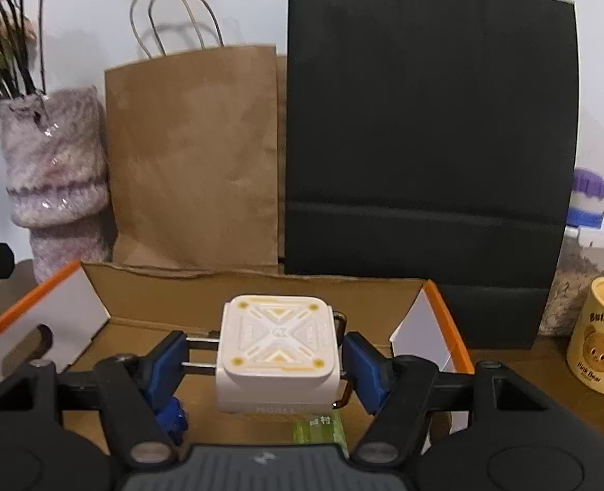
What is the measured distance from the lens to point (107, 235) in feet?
1.460

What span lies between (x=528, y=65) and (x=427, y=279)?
0.672 ft

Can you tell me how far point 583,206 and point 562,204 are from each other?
0.128 feet

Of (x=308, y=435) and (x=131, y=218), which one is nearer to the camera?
(x=308, y=435)

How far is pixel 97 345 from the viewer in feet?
1.053

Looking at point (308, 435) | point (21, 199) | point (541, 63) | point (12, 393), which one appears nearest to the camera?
point (12, 393)

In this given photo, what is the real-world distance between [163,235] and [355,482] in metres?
0.385

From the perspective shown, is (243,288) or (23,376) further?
(243,288)

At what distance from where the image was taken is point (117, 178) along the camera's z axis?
40.2 centimetres

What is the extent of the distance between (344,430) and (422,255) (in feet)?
0.516

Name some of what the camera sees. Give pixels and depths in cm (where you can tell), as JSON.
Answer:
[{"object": "blue cap", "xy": [169, 421]}, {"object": "black paper bag", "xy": [427, 153], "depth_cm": 29.2}]

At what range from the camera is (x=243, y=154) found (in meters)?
0.359

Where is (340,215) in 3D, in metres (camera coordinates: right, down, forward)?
(0.032, -0.025, 0.318)

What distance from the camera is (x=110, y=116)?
1.265 feet

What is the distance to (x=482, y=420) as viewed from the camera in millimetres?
64

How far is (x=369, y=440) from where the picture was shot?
6.1cm

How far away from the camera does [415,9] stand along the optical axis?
25.4cm

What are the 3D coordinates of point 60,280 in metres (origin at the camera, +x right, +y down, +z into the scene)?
(-0.218, 0.032, 0.300)
